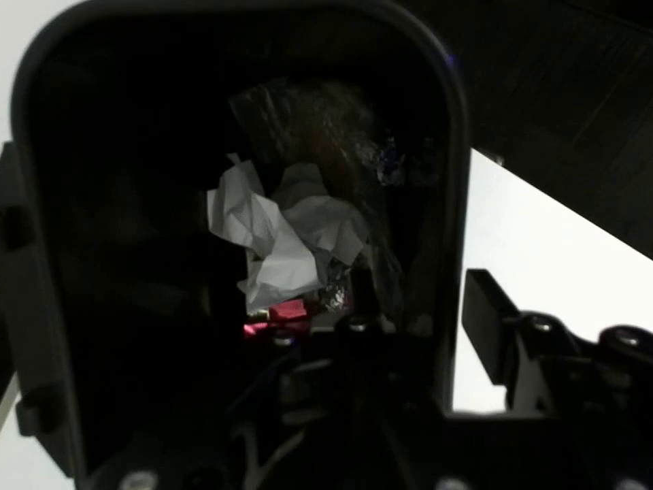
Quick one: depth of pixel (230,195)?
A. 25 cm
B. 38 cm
A. 25 cm
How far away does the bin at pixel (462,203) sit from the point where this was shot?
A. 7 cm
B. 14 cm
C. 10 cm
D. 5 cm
B. 14 cm
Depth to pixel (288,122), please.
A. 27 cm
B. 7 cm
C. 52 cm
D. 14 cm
A. 27 cm
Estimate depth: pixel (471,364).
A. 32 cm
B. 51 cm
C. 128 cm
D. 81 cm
A. 32 cm
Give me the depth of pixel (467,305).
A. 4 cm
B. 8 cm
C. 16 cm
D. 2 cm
C. 16 cm
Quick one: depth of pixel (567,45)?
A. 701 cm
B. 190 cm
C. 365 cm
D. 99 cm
D. 99 cm
